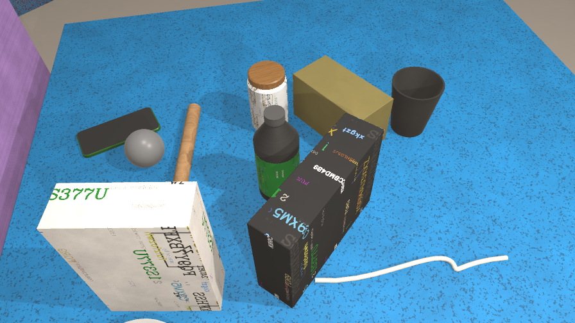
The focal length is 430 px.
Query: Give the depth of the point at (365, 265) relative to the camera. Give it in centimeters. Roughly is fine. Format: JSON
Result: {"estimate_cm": 63}
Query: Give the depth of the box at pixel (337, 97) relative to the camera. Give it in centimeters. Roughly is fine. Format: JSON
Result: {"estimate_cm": 72}
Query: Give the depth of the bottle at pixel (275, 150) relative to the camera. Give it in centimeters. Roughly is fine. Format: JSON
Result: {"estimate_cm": 61}
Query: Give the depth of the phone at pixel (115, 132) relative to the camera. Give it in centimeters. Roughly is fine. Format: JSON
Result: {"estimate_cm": 81}
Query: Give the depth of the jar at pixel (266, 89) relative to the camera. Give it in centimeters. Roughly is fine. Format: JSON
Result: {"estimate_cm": 72}
